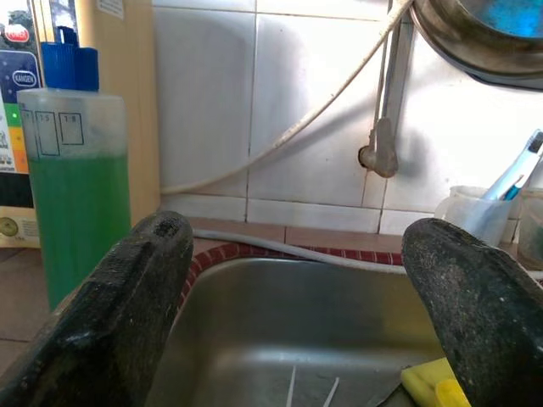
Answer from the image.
Looking through the camera, pixel 390,169 is about 38.9 cm away.
Between pixel 3,180 and pixel 355,156, the lens is nearest to pixel 3,180.
The direct distance between pixel 497,93 and pixel 198,348 works out to 46.8 cm.
The 3D distance between pixel 479,107 and pixel 3,180 comes to 52.7 cm.
From pixel 89,53 to pixel 390,169 it is 30.9 cm.
Pixel 198,348 sits deeper in the scene than pixel 89,53, by 14.7 cm.
